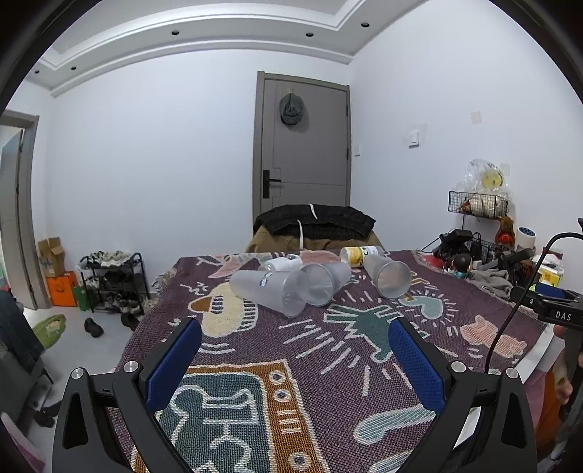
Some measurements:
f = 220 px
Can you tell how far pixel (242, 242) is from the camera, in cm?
190.2 cm
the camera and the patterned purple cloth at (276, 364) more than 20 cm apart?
Yes
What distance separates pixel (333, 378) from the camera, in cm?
25.2 cm
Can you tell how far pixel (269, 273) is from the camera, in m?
0.416 m
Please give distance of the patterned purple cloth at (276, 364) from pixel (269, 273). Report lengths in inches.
7.1 in
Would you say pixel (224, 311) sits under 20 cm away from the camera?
No
